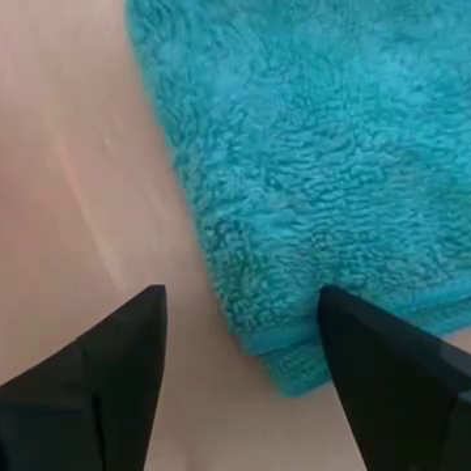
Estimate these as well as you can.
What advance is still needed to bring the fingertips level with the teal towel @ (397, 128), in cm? 2.8 cm.
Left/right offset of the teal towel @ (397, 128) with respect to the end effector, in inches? Close to 1.7 in right.
